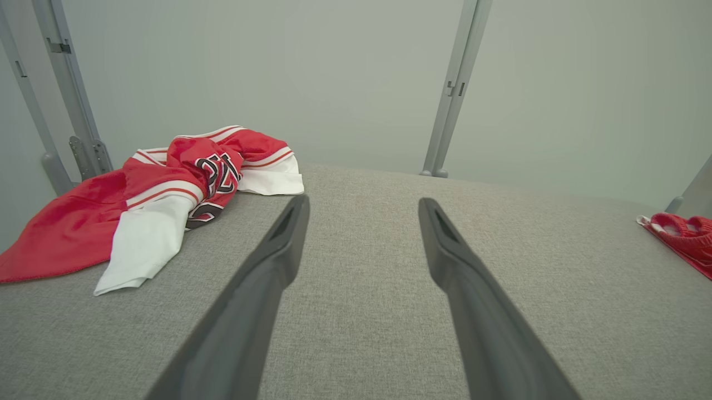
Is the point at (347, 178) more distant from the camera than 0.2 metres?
yes

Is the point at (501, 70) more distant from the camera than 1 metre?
no

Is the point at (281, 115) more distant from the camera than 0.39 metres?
yes

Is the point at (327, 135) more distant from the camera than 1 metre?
no

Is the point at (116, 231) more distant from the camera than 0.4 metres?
no

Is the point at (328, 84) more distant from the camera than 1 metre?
no

